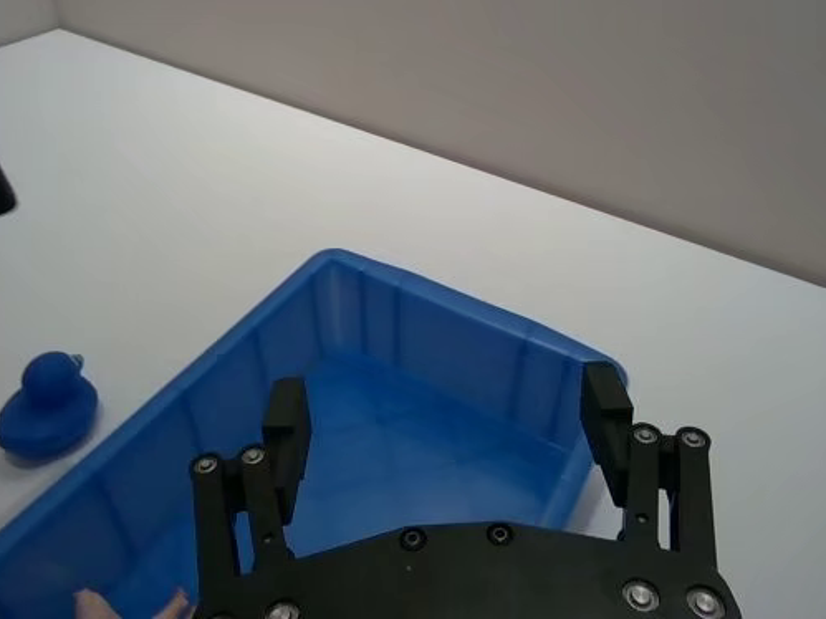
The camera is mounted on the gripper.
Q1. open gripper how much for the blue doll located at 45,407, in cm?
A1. 4.3cm

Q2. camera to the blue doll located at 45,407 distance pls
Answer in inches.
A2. 13.0in

